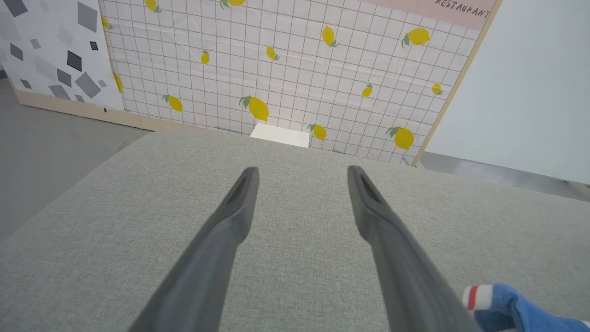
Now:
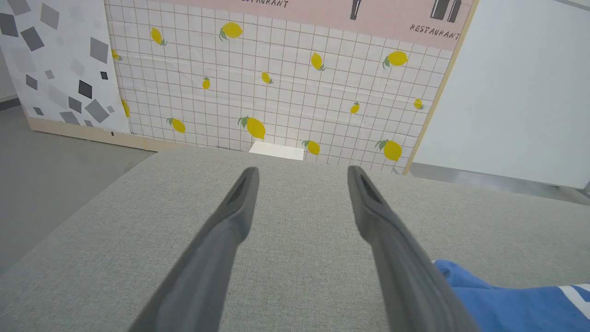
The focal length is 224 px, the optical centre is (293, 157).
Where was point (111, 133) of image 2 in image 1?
[104, 109]
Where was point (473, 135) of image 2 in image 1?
[489, 125]
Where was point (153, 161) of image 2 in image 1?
[141, 145]
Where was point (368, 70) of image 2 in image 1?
[385, 49]
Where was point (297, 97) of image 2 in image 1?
[305, 76]
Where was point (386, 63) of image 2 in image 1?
[405, 42]
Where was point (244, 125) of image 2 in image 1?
[246, 105]
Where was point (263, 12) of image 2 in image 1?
out of view
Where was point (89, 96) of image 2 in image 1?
[79, 68]
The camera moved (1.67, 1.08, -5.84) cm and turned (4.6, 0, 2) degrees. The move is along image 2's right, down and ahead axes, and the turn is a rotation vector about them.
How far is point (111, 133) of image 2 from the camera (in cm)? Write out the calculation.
Same point in image 1: (104, 109)
Lens distortion: too large to triangulate
Depth ≈ 103.1 cm
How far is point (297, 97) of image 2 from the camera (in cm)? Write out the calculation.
Same point in image 1: (305, 76)
Lens distortion: small
Without the rotation = (305, 76) rotated by (-4.6, 0, -2) degrees = (302, 95)
Parallax in x = 302 − 297 = 5 px, too small to triangulate
Depth ≈ 88.1 cm
